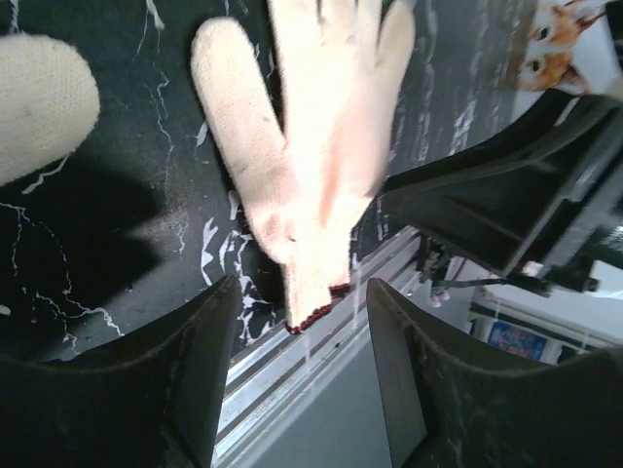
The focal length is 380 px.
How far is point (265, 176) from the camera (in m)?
0.17
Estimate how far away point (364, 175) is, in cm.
23.5
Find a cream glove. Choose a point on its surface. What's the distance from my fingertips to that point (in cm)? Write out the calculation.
Where the fingertips would meet: pixel (302, 285), depth ≈ 14.9 cm
Cream glove: pixel (279, 207), depth ≈ 18.3 cm
Forward = object depth - fingertip depth = 18.3 - 14.9 = 3.4 cm
Right of the fingertips ≈ -1.1 cm
Down from the fingertips ≈ -3.3 cm
Distance = √(forward² + right² + down²) = √(3.4² + (-1.1)² + (-3.3)²) = 4.9 cm
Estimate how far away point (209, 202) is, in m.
0.16
